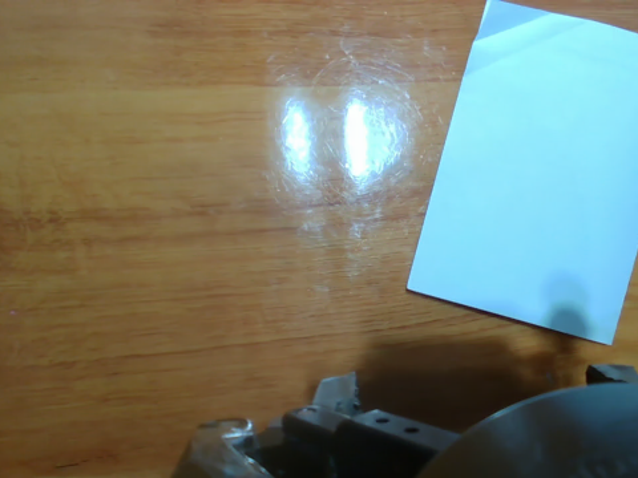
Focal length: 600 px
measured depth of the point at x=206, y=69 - 43.0 centimetres
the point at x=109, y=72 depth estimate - 43.5 centimetres
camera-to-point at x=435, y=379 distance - 42.1 centimetres
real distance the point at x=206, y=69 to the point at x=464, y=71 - 18.0 centimetres
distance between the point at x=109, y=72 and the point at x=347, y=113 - 16.8 centimetres
